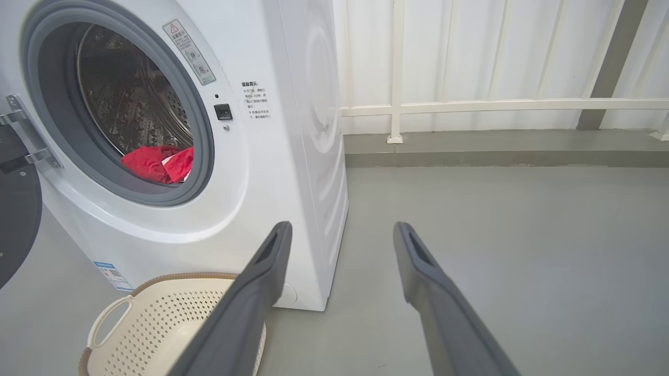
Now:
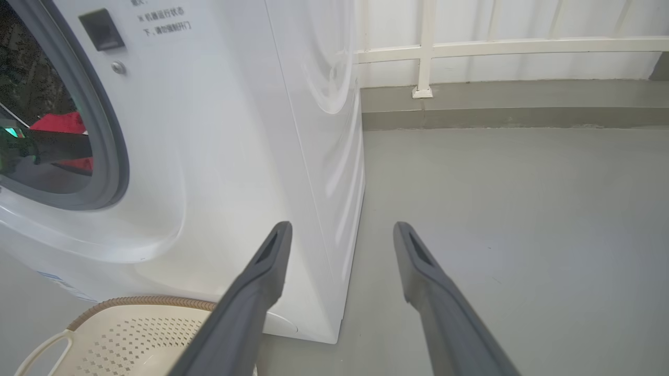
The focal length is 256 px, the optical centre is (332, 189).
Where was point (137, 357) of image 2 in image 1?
[170, 328]
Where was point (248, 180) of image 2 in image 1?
[281, 181]
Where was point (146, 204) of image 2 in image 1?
[212, 200]
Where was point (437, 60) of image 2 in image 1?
[407, 114]
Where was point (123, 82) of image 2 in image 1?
[226, 134]
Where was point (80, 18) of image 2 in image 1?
[214, 106]
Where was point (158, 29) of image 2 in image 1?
[256, 116]
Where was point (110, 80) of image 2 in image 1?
[218, 132]
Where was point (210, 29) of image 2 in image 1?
[277, 118]
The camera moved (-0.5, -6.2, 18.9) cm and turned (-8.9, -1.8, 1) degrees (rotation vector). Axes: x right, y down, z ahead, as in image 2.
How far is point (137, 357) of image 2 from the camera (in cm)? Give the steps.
Same point in image 1: (170, 328)
Lens distortion: too large to triangulate
Estimated depth ~ 42.2 cm
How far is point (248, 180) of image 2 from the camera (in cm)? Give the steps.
Same point in image 1: (281, 181)
Lens distortion: small
With the camera's turn undone = (281, 181) rotated by (8.9, 1.8, -1) degrees = (288, 142)
Disparity in x = 288 - 248 = 40 px
Pixels from centre = 288 - 332 = -44 px
Depth = (focal length * move right - pixels from centre * move ahead) / disparity = (256 * (-0.5) - (-44) * 18.9) / 40 = (-128 - (-831.6)) / 40 = 703.6 / 40 = 17.6 cm
